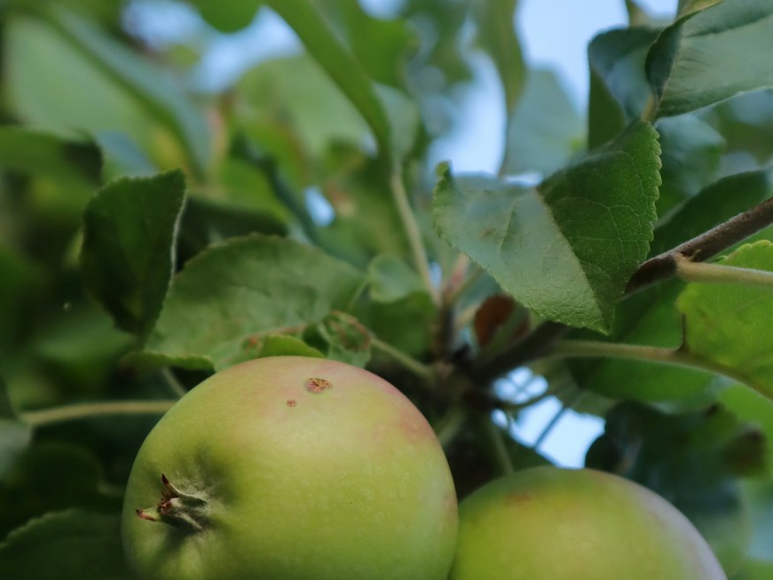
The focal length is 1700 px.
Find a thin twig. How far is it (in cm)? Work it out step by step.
Position in the image: (98, 410)
Endpoints: (23, 417), (175, 404)
Size in pixels = √((175 - 23)² + (417 - 404)²) = 153 px
Real size ≈ 2.6 cm
Distance from the camera = focal length · real size / size in pixels = 1700 · 2.6 / 153 = 28.9 cm
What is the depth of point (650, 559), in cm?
24.8
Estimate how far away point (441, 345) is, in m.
0.295
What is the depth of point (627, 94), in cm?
27.7
